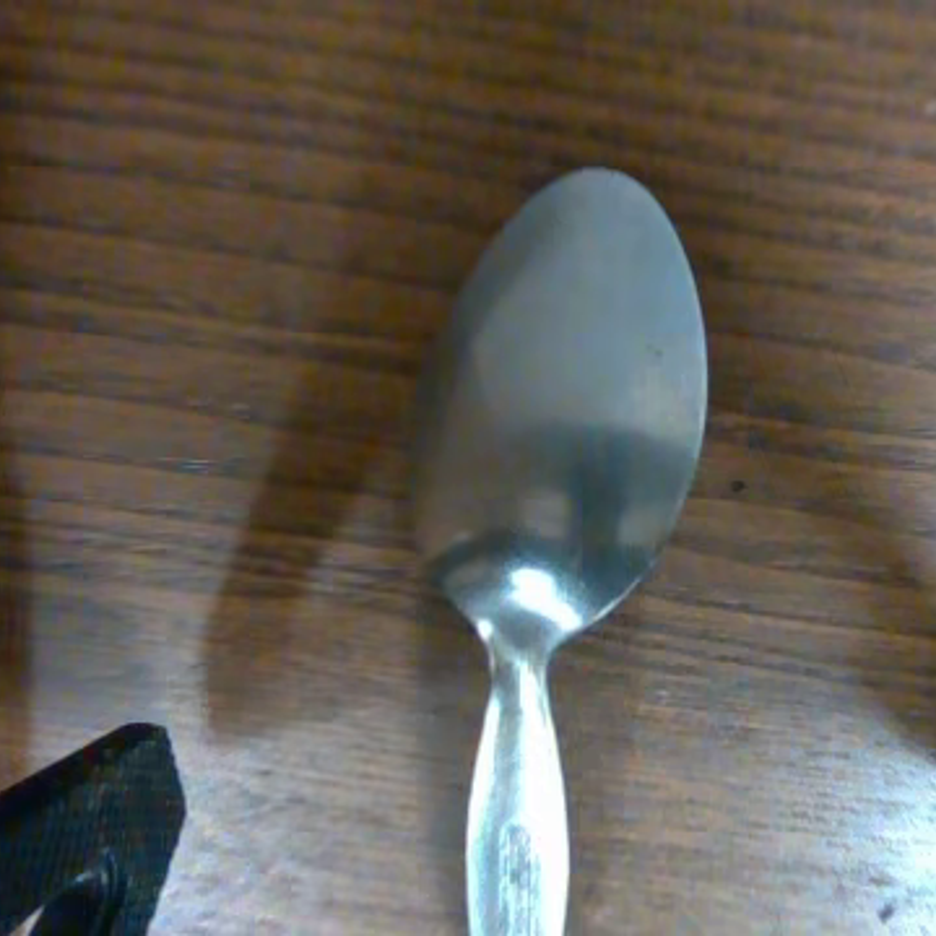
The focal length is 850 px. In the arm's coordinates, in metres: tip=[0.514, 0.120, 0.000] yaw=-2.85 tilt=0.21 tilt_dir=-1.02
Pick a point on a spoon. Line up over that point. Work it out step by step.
Spoon: at (568, 378)
Where the gripper would land: (580, 738)
Gap right in the picture ≈ 0.000 m
Gap up in the picture ≈ 0.044 m
Picture right, in the arm's axes = (cos(yaw), sin(yaw)) = (cos(-2.85), sin(-2.85)) = (-0.958, -0.287)
Picture up, in the arm's axes = (-sin(yaw), cos(yaw)) = (0.287, -0.958)
Move = gap right · picture right + gap up · picture up = 0.000 · (-0.958, -0.287) + 0.044 · (0.287, -0.958) = (0.013, -0.042) m
Goal = tip + move = (0.514, 0.120) + (0.013, -0.042) = (0.527, 0.078) m
Distance to move = √(0.013² + (-0.042)²) = 0.044 m
Already lined up (within 0.02 m)? 0.044 ≥ 0.02, so no
